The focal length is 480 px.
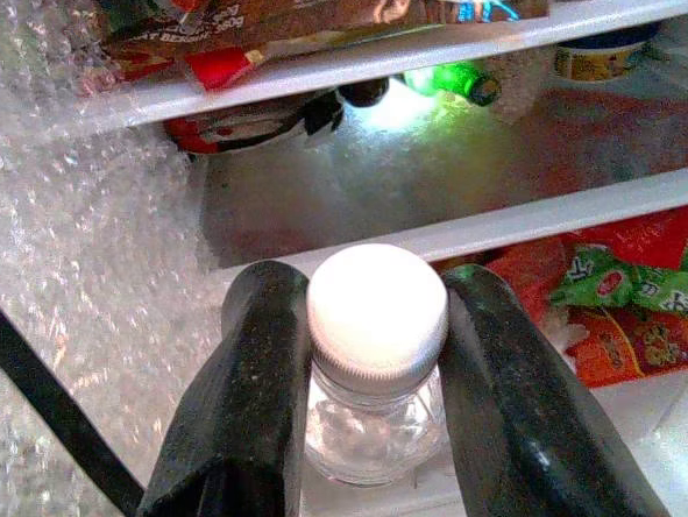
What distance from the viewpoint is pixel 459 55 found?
0.703 feet

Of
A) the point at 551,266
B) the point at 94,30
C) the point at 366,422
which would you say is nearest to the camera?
the point at 366,422

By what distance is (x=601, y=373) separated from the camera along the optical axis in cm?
42.9

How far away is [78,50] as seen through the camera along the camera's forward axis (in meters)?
0.179

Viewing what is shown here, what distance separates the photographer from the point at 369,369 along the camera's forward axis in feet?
0.260

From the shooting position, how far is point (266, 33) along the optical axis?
193mm

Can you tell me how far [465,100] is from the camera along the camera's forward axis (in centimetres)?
46.2

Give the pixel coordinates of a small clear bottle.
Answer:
(376,382)

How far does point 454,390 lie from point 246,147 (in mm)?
390

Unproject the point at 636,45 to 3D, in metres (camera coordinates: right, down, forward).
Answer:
(0.261, -0.190, 0.427)

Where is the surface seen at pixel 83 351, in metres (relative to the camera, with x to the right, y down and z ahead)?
(-0.073, 0.026, 0.132)

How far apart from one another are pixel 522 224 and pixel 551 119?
16.7 cm

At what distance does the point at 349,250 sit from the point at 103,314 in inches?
3.61

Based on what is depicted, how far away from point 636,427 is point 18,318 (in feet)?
2.227

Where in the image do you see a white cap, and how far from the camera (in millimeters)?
[376,314], 84 millimeters

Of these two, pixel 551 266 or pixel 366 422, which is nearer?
pixel 366 422

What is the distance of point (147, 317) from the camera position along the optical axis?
161mm

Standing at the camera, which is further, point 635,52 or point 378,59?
point 635,52

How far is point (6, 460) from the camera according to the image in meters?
0.103
